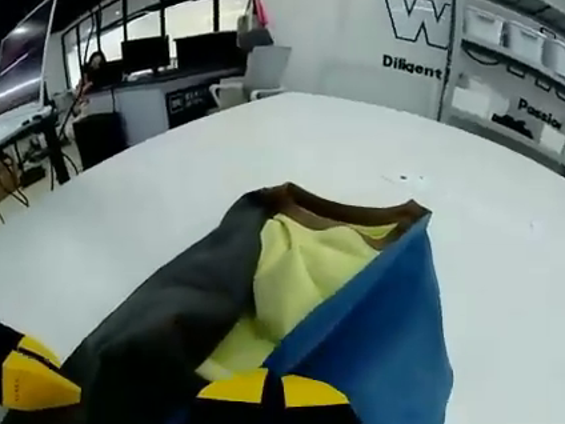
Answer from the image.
Prompt: Camera-to-point at (295, 204) range, in millimetres? Roughly is fine. Reply in plain English.
Response: The point at (295, 204) sits about 265 mm away.

Prompt: From the camera, how far is the point at (68, 42), in millimetres? Roughly is fine. Reply in plain English.
Response: It's roughly 3864 mm from the lens.

Prompt: Say whether the point at (287, 43) is located less than 1000 mm from the camera that shot this. Write 1 for yes and 0 for no.
Response: 0

